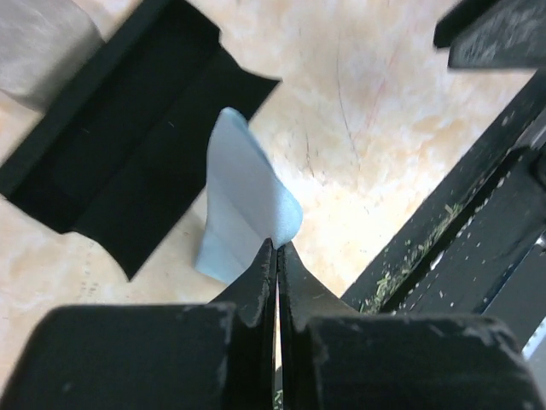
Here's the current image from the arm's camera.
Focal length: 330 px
Estimate how far from the lens point column 339, row 381 is. [inches] Tell me briefly. Answer: 1.2 in.
Estimate how far from the lens point column 265, row 53 is. [inches] Tell me briefly. Answer: 9.9 in.
Estimate how far from the lens point column 43, row 140 is. [inches] Tell me briefly. Answer: 7.4 in.
Estimate how far from the lens point column 514, row 202 is. [inches] Tell me briefly. Answer: 11.6 in.
Estimate how far from the lens point column 504, row 23 is. [inches] Tell me briefly. Answer: 4.9 in.
Estimate how far from the lens point column 470, row 18 is. [inches] Tell me briefly. Answer: 5.9 in.
Camera-to-point column 241, row 205 range in inches? Tell me briefly. Answer: About 6.1 in.
